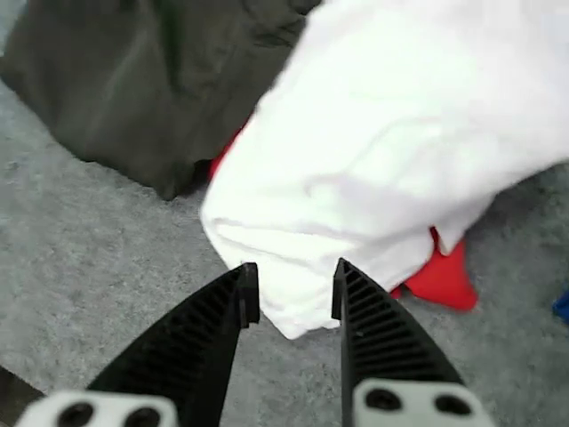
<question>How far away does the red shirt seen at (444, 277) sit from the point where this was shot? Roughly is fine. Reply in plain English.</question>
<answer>From the lens, the red shirt seen at (444, 277) is about 0.25 m away.</answer>
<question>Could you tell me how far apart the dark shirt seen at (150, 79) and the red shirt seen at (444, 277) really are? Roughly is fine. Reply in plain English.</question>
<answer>Straight-line distance, the dark shirt seen at (150, 79) to the red shirt seen at (444, 277): 0.22 m.</answer>
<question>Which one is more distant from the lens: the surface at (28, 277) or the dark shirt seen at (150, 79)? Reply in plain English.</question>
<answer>Of the surface at (28, 277) and the dark shirt seen at (150, 79), the one with the larger depth is the surface at (28, 277).</answer>
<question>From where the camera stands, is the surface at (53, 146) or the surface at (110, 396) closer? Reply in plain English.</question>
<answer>Comparing the surface at (53, 146) and the surface at (110, 396), the smaller distance from the camera belongs to the surface at (110, 396).</answer>
